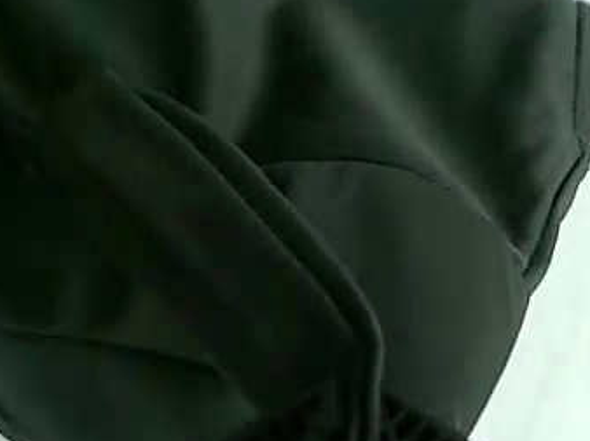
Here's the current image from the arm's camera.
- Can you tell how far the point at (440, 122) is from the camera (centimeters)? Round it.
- Somewhere near 23 centimeters.
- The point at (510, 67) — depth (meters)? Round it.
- Somewhere near 0.23 meters.
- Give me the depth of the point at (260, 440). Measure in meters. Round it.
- 0.12 meters.
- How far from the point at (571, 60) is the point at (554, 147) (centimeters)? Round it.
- I'd say 3 centimeters.
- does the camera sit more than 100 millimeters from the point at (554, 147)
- Yes.
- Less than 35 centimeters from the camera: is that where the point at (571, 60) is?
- Yes.
